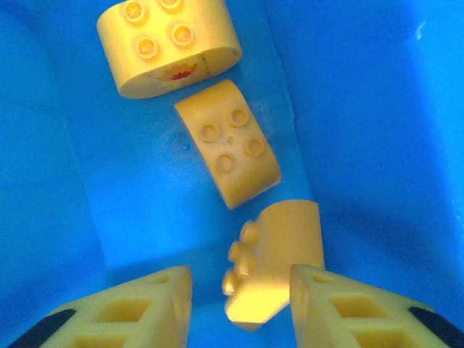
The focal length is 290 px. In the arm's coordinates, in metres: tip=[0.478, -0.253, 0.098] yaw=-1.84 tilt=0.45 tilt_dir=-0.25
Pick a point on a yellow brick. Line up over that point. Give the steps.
Yellow brick: pixel (279, 254)
Where the gripper would land: (239, 266)
Offset right in the image ≈ 0.015 m
Offset up in the image ≈ 0.004 m
Image right, in the arm's axes = (cos(yaw), sin(yaw)) = (cos(-1.84), sin(-1.84)) = (-0.266, -0.964)
Image up, in the arm's axes = (-sin(yaw), cos(yaw)) = (0.964, -0.266)
Move = offset right × image right + offset up × image up = 0.015 × (-0.266, -0.964) + 0.004 × (0.964, -0.266) = (0.000, -0.016) m
New position = tip + move = (0.478, -0.253) + (0.000, -0.016) = (0.478, -0.269) m
Distance to move = √(0.000² + (-0.016)²) = 0.016 m
Already lined up (within 0.02 m)? 0.016 < 0.02, so yes
